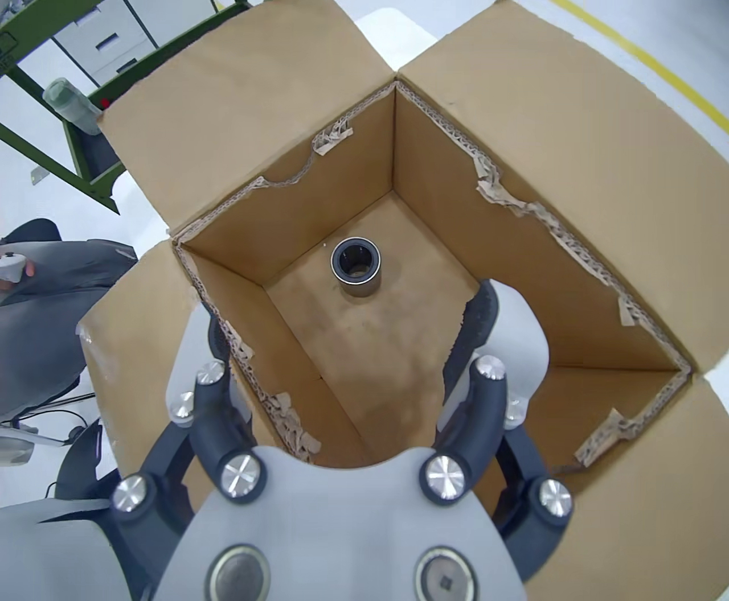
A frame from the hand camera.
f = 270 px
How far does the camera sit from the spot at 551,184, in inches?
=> 6.8 inches
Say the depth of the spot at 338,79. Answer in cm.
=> 21.4 centimeters
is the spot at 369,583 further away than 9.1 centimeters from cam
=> Nope
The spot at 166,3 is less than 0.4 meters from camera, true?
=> Nope
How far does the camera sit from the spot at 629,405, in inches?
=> 6.1 inches
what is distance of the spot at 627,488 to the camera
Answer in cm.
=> 13.4 centimeters
